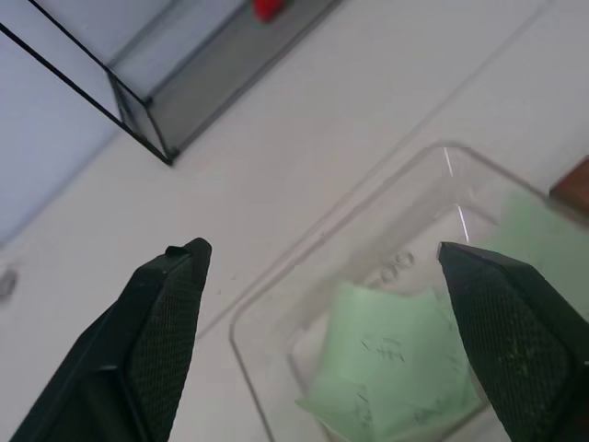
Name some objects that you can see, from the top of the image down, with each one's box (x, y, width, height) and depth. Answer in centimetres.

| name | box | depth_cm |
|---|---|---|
| small gray object | [0, 269, 18, 32] | 47.9 |
| green paper | [297, 284, 183, 158] | 17.9 |

